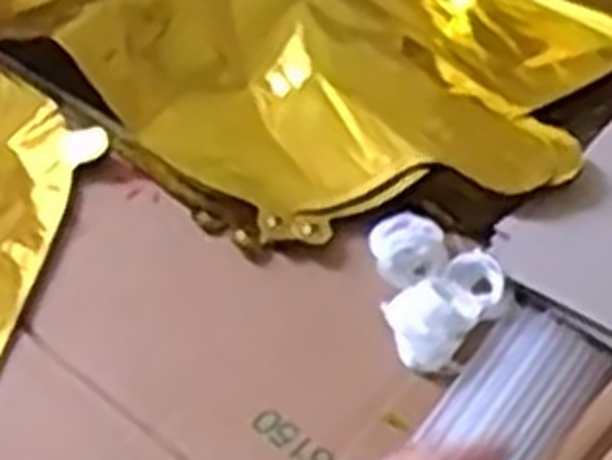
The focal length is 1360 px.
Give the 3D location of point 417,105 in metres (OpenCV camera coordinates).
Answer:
(0.051, -0.057, 0.634)

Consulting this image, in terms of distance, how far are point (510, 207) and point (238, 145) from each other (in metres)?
0.122

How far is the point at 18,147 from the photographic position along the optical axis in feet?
1.976

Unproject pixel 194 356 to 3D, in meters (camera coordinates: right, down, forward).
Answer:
(-0.045, 0.051, 0.546)

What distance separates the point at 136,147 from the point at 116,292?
77 mm

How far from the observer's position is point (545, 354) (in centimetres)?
55.2

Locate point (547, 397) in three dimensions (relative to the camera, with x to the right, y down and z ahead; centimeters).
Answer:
(9.4, 6.5, 54.0)

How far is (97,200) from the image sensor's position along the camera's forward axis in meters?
0.598

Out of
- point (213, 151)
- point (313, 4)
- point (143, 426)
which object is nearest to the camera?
point (143, 426)

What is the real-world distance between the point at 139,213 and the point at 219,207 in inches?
1.38

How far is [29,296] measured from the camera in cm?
55.2

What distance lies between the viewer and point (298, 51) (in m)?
0.650

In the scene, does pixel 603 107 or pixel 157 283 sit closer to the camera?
pixel 157 283

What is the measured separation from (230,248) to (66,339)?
0.084 metres

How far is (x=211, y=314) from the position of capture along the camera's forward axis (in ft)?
1.843

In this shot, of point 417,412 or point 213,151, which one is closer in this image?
point 417,412

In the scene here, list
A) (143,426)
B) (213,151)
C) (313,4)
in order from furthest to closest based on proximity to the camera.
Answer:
(313,4) → (213,151) → (143,426)

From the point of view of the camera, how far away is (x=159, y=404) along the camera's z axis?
1.736ft

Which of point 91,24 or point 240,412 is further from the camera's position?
point 91,24

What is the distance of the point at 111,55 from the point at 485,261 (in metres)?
0.195

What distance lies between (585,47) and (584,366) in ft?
0.598

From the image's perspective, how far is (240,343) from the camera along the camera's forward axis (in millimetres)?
552

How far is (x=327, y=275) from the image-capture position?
58.0 centimetres
